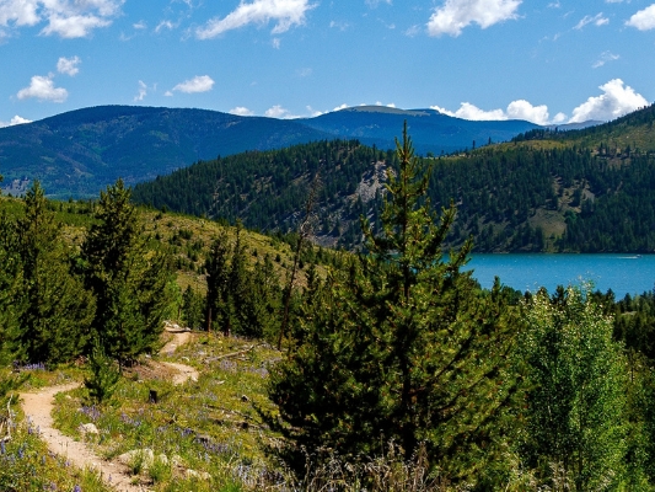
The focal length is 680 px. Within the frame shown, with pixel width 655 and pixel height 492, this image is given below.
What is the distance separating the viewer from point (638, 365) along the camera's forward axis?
6022 centimetres

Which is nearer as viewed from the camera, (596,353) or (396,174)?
(396,174)

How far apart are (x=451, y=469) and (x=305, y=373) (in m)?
4.26

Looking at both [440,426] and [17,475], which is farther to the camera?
[440,426]

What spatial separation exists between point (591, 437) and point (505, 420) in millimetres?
18003

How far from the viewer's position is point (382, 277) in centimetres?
1711

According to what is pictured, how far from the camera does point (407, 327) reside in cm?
1606

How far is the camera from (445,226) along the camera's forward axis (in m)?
17.1

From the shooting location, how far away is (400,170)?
18055 mm

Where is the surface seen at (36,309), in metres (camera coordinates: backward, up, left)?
(-30.54, -2.83, 13.00)

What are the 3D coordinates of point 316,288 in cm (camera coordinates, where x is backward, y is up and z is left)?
(-5137, -322, 79)

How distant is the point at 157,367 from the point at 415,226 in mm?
24220

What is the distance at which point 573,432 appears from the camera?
3262 cm

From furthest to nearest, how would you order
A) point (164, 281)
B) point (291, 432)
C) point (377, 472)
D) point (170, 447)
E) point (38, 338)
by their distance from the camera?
point (164, 281) → point (38, 338) → point (291, 432) → point (170, 447) → point (377, 472)

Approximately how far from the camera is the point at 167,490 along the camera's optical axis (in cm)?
977

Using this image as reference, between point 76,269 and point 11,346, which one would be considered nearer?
point 11,346

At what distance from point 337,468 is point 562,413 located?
27267 millimetres

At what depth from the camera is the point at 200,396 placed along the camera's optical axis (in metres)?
29.9

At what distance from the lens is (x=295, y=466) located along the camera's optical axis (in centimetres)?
1503

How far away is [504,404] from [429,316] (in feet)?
12.5

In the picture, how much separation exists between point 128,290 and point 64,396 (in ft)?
34.3

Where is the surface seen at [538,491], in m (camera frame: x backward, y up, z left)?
(-8.52, -3.11, -2.69)

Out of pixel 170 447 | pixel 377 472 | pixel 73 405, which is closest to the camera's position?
pixel 377 472
